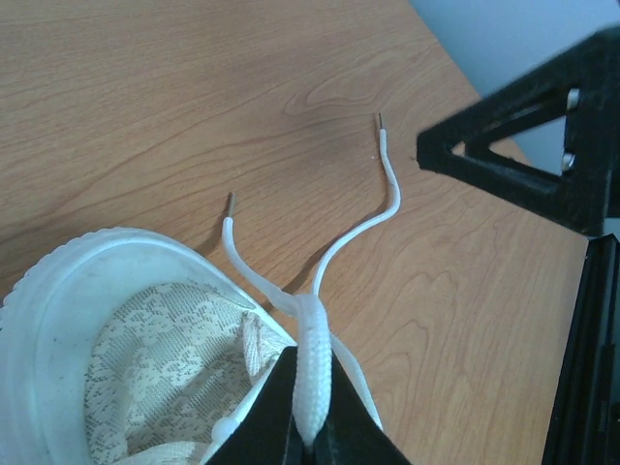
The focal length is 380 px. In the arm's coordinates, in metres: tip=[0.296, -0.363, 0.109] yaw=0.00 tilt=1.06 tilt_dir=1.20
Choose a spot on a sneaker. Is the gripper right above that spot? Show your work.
Sneaker: at (137, 353)
Where the gripper would land: (220, 394)
Gap right in the picture: about -0.033 m
Gap up in the picture: about 0.010 m
Picture right, in the arm's axes = (cos(yaw), sin(yaw)) = (cos(0.00), sin(0.00)) = (1.000, 0.000)
Picture up, in the arm's axes = (-sin(yaw), cos(yaw)) = (0.000, 1.000)
Move = gap right * picture right + gap up * picture up = -0.033 * (1.000, 0.000) + 0.010 * (0.000, 1.000) = (-0.033, 0.010) m
Goal = tip + move = (0.296, -0.363) + (-0.033, 0.010) = (0.263, -0.353) m
Distance to move = sqrt((-0.033)^2 + 0.010^2) = 0.034 m
Lined up (within 0.02 m)? 0.034 >= 0.02, so no
